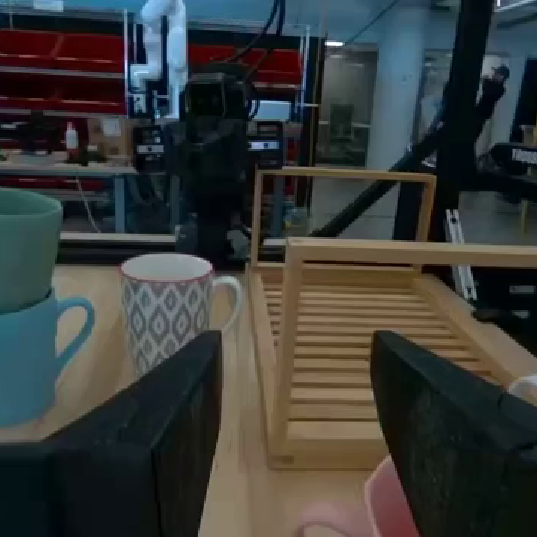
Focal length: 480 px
From the end effector fingertips to the pink mug at pixel column 385, row 506 it is 16 centimeters.
The straight-line distance between the gripper tips and the grey-patterned mug at pixel column 170, row 282 is 31 centimeters.
